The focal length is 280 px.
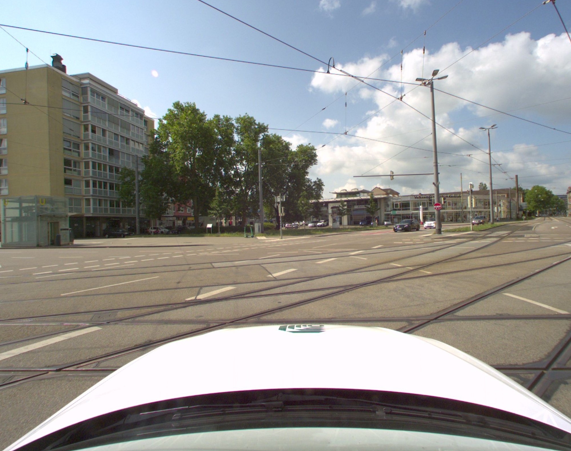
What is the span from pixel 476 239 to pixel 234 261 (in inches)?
615

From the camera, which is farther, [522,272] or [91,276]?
[91,276]

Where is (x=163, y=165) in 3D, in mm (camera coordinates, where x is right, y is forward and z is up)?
(-17054, 39890, 8408)

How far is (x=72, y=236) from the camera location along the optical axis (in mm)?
27114

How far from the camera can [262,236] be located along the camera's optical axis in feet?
102

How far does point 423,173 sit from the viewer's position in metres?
24.2

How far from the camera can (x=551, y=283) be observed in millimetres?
5672

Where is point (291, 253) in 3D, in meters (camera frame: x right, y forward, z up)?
(0.36, 13.75, -1.33)

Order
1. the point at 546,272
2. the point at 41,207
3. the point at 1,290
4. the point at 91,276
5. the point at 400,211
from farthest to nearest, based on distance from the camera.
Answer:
the point at 400,211
the point at 41,207
the point at 91,276
the point at 1,290
the point at 546,272

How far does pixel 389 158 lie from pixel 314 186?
31908 mm

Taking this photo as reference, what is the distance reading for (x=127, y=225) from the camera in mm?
50106

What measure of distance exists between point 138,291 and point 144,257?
322 inches

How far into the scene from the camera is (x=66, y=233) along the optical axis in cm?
2637

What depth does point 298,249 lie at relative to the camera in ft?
51.0

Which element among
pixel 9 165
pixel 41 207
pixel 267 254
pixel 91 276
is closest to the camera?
pixel 91 276

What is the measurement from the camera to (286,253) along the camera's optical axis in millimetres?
13823

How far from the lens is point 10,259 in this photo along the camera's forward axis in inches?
622

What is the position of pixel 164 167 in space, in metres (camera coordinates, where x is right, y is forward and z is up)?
(-18.25, 42.97, 8.72)

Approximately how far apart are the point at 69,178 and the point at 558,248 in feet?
168

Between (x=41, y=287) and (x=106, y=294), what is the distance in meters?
2.86

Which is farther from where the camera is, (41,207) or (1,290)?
(41,207)

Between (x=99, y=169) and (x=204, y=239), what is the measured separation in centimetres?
2763

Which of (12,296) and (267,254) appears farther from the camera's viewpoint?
(267,254)
